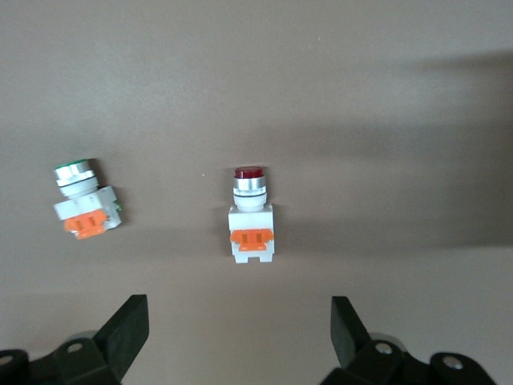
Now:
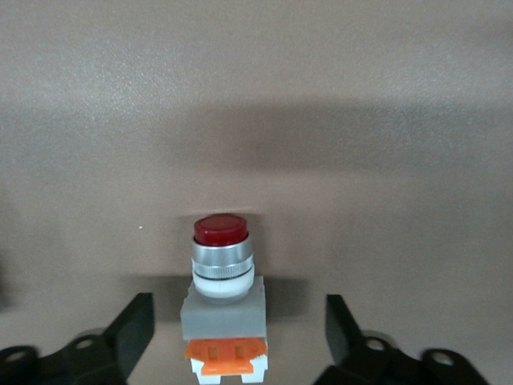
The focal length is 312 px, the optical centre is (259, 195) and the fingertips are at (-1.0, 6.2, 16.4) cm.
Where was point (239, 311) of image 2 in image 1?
[259, 214]
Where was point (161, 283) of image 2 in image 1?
[215, 208]
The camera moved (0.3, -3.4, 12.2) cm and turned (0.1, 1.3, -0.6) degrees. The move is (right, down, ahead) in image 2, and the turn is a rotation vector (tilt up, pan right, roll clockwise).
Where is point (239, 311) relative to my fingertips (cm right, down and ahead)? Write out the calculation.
Same point in image 1: (259, 214)
Lens distortion: small
With the camera's turn undone = (259, 214) rotated by (-0.1, -1.3, 0.6) degrees = (252, 215)
Shift in y = 215 − 311 = -96 px
Pixels from centre = 215 − 195 = 20 px
Depth = (focal length × move down − pixels from centre × move ahead) ÷ shift = (312 × (-3.4) − 20 × 12.2) ÷ (-96) = (-1060.8 − 244) ÷ (-96) = -1304.8 ÷ (-96) = 13.6 cm
Right of the camera = (x − centre x) × depth ÷ focal length = (239 − 259) × 13.6 ÷ 312 = -0.9 cm
Down from the camera = (y − centre y) × depth ÷ focal length = (311 − 195) × 13.6 ÷ 312 = 5.1 cm
Offset = (right, down, depth) − fingertips = (-0.9, 5.1, 13.6) − (-1.0, 6.2, 16.4) = (0.1, -1.1, -2.8) cm
Between the fingers? maybe
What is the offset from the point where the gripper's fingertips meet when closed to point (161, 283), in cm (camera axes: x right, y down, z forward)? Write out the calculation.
Same point in image 1: (215, 208)
Lens distortion: small
With the camera's turn undone = (215, 208) rotated by (-0.1, -1.3, 0.6) degrees = (208, 208)
Shift in y = 208 − 283 = -75 px
Pixels from centre = 208 − 195 = 13 px
Depth = (focal length × move down − pixels from centre × move ahead) ÷ shift = (312 × (-3.4) − 13 × 12.2) ÷ (-75) = (-1060.8 − 158.6) ÷ (-75) = -1219.4 ÷ (-75) = 16.3 cm
Right of the camera = (x − centre x) × depth ÷ focal length = (161 − 259) × 16.3 ÷ 312 = -5.1 cm
Down from the camera = (y − centre y) × depth ÷ focal length = (283 − 195) × 16.3 ÷ 312 = 4.6 cm
Offset = (right, down, depth) − fingertips = (-5.1, 4.6, 16.3) − (-1.0, 6.2, 16.4) = (-4.1, -1.6, -0.1) cm
Between the fingers? maybe
